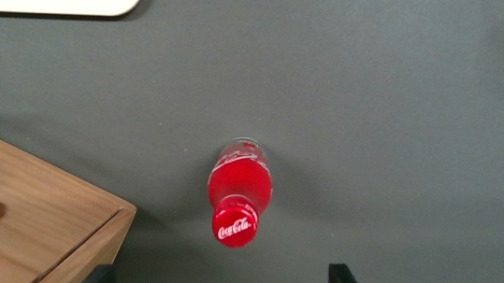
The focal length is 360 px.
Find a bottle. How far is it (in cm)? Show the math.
Location: (239, 184)
Opposite edges: (208, 192), (271, 192)
Size in pixels = 271 - 208 = 63 px
Real size ~ 4.9 cm
Depth = focal length * real size / size in pixels = 360 * 4.9 / 63 = 28.0 cm
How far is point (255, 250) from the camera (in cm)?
41.2
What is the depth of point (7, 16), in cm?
37.0
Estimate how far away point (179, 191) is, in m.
0.401
